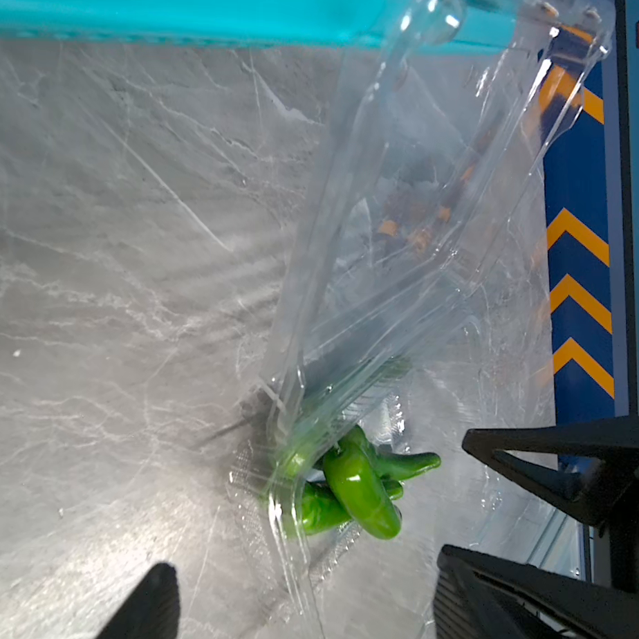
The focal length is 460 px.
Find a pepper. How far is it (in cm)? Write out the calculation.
Location: (346, 466)
Endpoints: (335, 446), (385, 538)
Span in the image = √((385 − 335)² + (538 − 446)²) = 105 px
True span ≈ 5.7 cm
Distance = focal length × true span / span in the image = 460 × 5.7 / 105 = 25.0 cm
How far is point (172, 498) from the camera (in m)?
0.19
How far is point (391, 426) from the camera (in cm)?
30.6
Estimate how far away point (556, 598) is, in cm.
17.9
